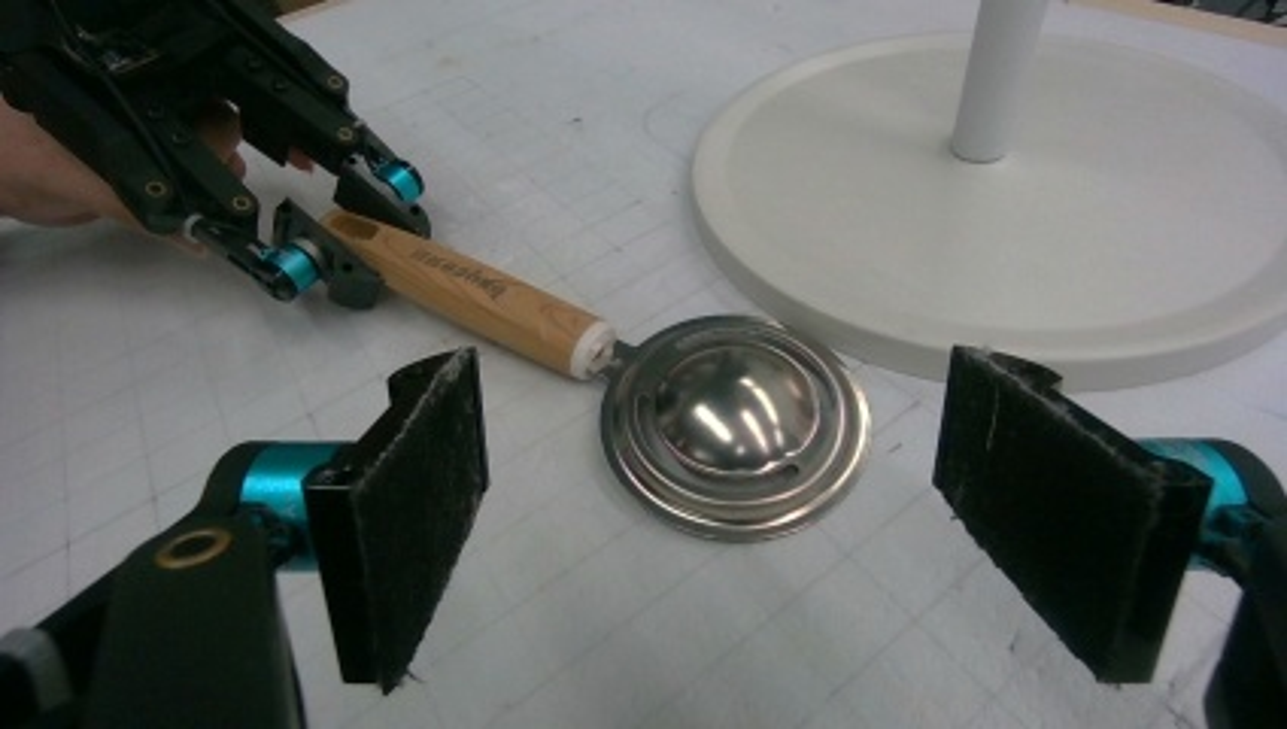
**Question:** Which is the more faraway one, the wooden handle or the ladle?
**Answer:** wooden handle

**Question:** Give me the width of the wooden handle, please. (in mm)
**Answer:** 20

